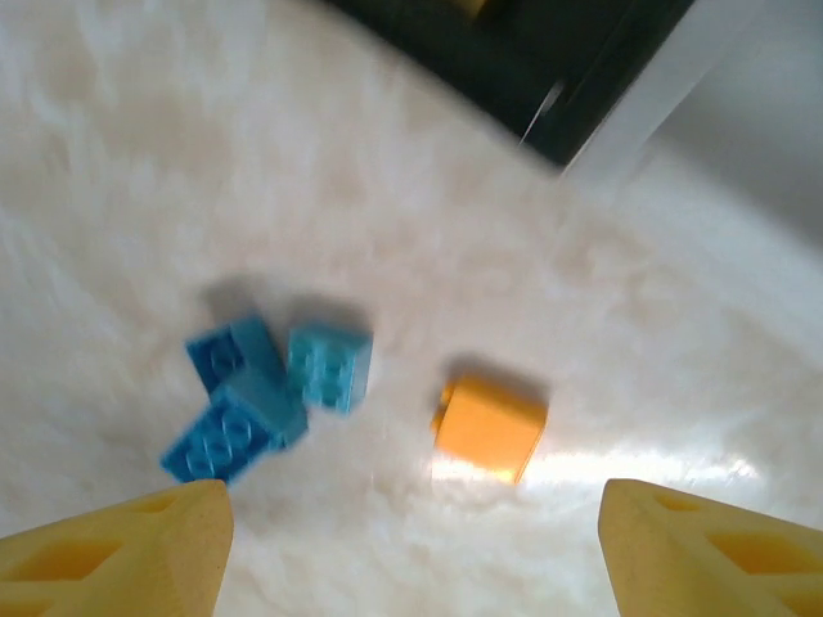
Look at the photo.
Q: How wide should I open the fingers to get around the blue lego at column 329, row 359?
[A] 6.3 cm
[B] 1.9 cm
[C] 11.4 cm
[D] 3.5 cm
A: [D]
